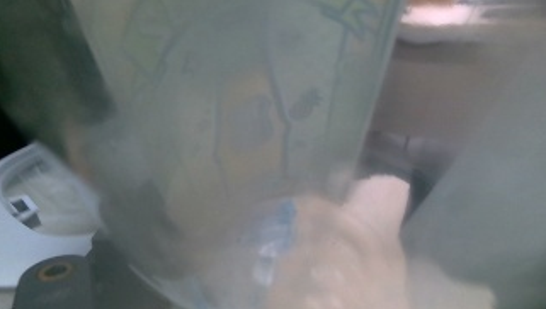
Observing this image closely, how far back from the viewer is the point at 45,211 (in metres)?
0.294

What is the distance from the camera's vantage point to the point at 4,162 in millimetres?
267

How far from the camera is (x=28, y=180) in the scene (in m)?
0.282

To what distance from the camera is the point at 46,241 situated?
0.172m

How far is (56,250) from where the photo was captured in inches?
6.52
